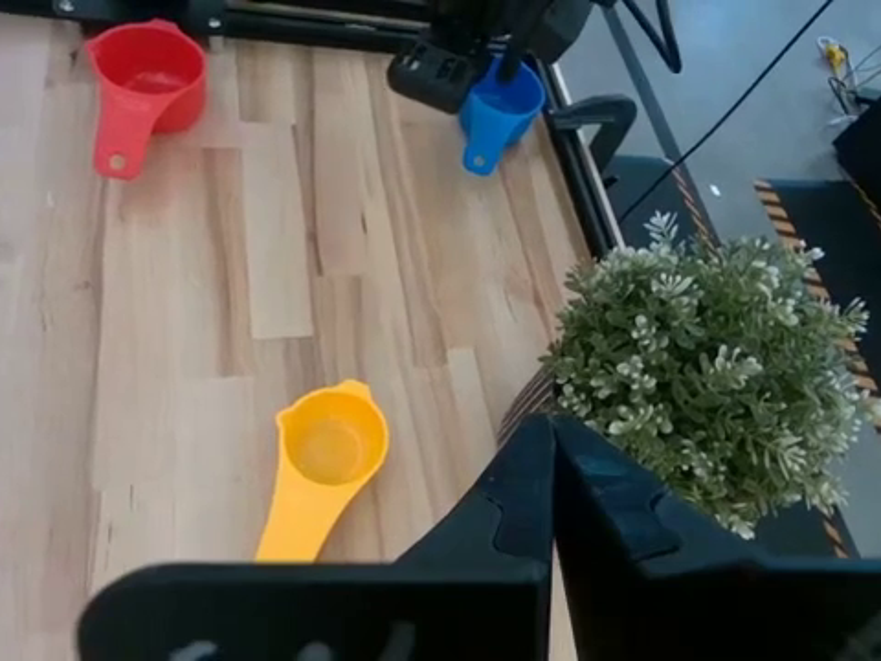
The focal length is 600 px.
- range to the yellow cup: 39.4cm
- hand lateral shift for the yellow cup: 12.1cm to the left
